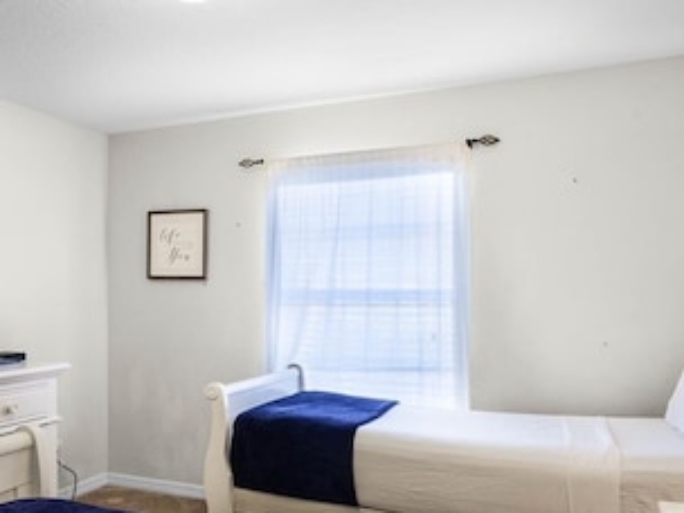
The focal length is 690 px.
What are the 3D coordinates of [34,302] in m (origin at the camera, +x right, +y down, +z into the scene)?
(-1.84, 0.27, 3.87)

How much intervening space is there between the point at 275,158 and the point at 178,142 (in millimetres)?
699

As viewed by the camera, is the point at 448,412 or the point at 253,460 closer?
the point at 253,460

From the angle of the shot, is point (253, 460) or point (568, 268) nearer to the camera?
point (253, 460)

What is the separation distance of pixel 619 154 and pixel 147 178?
273 cm

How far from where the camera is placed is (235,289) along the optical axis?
429cm

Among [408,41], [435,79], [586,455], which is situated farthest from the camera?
[435,79]

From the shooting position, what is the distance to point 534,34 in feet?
10.7

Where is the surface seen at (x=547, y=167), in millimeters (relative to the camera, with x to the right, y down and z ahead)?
(1008, -441, 3820)

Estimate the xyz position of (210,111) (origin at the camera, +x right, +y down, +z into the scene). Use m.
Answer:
(-0.83, -0.89, 4.23)

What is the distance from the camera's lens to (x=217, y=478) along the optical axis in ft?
9.72

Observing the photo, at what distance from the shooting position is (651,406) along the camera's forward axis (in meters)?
3.63

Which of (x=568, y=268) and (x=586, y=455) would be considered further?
(x=568, y=268)

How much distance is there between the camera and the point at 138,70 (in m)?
3.40

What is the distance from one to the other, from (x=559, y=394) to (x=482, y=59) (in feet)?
5.60

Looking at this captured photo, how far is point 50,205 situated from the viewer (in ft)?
13.3

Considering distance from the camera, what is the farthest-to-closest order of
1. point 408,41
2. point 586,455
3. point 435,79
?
1. point 435,79
2. point 408,41
3. point 586,455

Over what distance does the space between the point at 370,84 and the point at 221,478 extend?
2.20 m

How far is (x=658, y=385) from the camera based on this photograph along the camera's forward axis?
11.9ft

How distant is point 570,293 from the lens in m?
3.76

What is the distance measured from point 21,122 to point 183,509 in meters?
2.51

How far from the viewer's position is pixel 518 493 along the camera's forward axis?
8.65 feet

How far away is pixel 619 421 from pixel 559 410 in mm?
416
